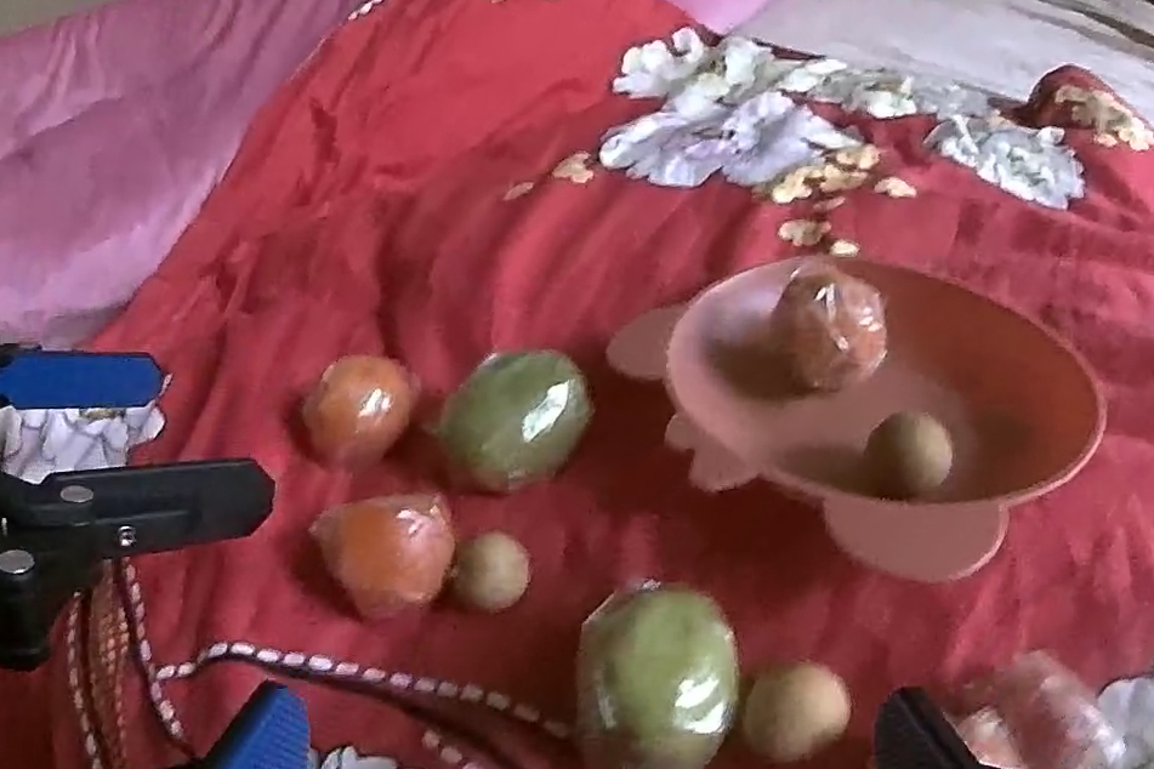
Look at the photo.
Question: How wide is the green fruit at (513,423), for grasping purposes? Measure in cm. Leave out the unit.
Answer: 5.1

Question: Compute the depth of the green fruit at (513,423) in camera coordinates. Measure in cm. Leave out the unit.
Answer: 23.6

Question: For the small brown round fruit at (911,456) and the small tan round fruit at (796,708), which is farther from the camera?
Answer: small brown round fruit

